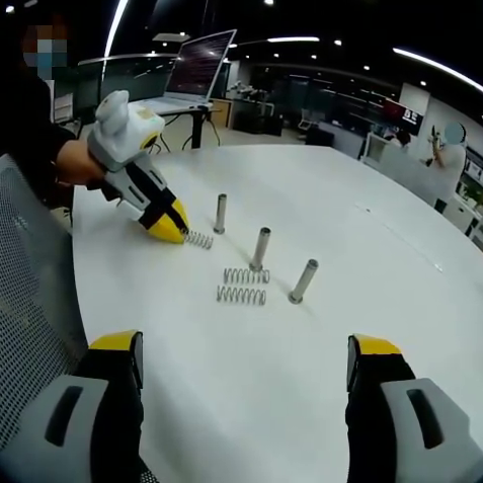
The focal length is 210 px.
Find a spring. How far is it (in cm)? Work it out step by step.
Location: (227, 295)
Edges: (216, 293), (266, 297)
Size in pixels = sqrt((266 - 216)^2 + (297 - 293)^2) = 50 px
Physical size: about 5.5 cm
Depth = focal length * physical size / size in pixels = 210 * 5.5 / 50 = 23.1 cm
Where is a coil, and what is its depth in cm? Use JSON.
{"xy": [193, 237], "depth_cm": 29.6}
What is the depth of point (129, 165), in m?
0.232
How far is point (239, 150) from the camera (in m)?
0.670
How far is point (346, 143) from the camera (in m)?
3.726
